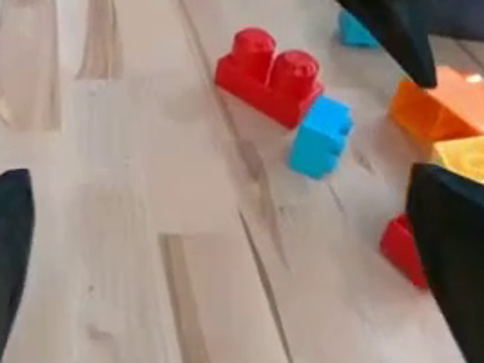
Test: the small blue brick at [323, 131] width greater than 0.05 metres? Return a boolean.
false
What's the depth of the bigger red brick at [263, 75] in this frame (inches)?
14.7 inches
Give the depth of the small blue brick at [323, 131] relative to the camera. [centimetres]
31.6 centimetres
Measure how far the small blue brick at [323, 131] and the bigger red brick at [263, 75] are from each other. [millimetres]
69 millimetres
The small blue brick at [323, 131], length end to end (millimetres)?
45 millimetres
